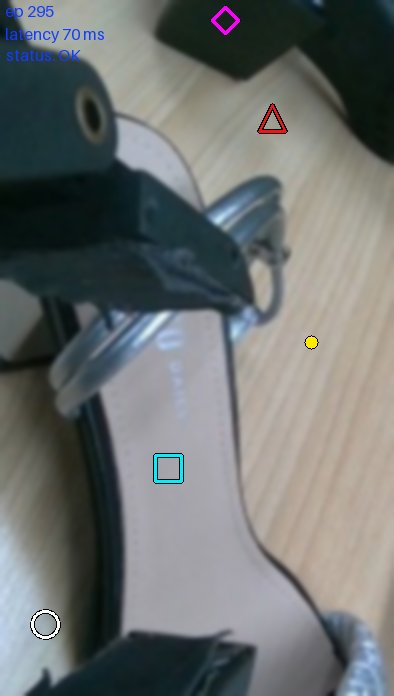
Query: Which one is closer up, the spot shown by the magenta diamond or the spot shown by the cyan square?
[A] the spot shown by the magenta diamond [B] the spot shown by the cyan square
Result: B
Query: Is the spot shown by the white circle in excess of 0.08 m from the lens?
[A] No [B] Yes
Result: B
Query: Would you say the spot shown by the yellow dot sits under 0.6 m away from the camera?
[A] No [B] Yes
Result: B
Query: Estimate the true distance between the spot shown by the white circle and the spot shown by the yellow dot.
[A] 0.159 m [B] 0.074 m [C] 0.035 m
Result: A
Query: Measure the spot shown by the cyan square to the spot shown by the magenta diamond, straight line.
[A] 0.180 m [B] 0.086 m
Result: A
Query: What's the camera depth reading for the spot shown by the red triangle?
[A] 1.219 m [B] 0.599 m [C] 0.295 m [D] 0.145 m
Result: C
